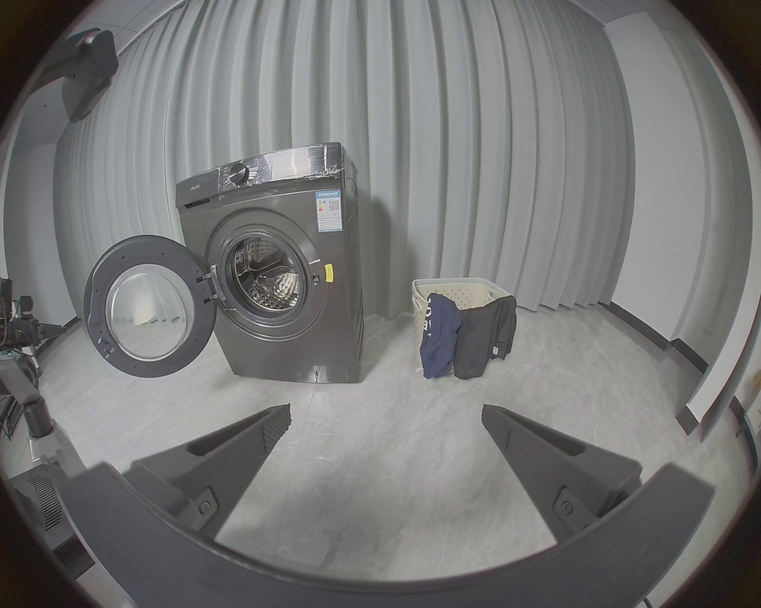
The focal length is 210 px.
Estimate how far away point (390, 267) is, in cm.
111.3
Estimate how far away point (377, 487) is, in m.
0.46
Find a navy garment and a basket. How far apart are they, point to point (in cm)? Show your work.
Navy garment: pixel (442, 315), depth ~ 66.1 cm
Basket: pixel (466, 292), depth ~ 95.5 cm
Difference across the image ~ 23.1 cm
Depth difference = 95.5 - 66.1 = 29.4 cm
Distance = sqrt(difference across the image**2 + depth difference**2) = sqrt(23.1**2 + 29.4**2) = 37.4 cm
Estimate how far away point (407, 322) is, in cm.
126.4
